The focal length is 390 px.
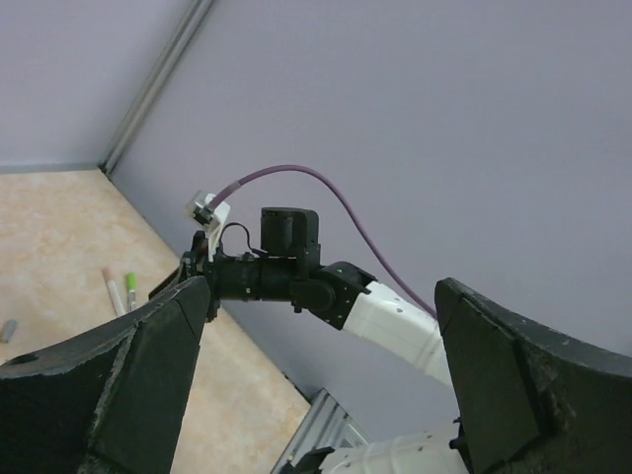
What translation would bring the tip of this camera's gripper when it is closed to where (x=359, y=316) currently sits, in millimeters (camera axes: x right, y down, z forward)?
(43, 70, 289)

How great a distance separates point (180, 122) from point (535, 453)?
891 millimetres

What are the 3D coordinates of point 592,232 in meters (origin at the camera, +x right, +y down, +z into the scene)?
(0.443, -0.008, 0.622)

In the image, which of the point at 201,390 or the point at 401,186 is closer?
the point at 201,390

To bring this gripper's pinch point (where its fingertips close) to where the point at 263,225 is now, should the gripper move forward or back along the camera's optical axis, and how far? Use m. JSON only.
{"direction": "forward", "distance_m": 0.324}

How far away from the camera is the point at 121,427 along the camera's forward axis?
0.281 feet

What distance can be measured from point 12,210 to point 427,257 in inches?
28.74

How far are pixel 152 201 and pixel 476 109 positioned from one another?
0.719 meters

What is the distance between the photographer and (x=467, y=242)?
2.277 feet

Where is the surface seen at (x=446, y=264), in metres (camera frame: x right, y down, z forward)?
(0.233, 0.049, 0.714)

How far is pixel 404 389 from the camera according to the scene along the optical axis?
2.612ft

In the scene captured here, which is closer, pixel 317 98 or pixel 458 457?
pixel 458 457

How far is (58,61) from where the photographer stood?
64.5cm

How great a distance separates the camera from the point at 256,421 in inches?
26.92

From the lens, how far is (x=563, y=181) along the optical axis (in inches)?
24.45

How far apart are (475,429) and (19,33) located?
76.2 centimetres

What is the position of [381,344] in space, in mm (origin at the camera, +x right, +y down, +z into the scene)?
(69, 120, 436)

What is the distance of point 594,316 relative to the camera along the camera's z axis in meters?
0.645

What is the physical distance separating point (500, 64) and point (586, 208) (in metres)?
0.272

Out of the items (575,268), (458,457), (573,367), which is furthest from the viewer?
(575,268)

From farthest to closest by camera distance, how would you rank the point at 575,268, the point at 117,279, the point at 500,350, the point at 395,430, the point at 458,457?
the point at 395,430 → the point at 117,279 → the point at 575,268 → the point at 458,457 → the point at 500,350

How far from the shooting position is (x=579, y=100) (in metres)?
0.591

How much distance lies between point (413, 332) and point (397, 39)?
510 millimetres

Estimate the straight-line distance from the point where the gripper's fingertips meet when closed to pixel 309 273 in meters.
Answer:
0.309

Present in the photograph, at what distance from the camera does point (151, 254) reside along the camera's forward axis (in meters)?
0.797

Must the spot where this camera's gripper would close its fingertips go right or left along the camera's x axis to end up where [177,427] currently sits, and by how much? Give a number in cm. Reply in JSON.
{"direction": "left", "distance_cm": 4.5}

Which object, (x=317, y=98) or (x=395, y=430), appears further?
(x=395, y=430)
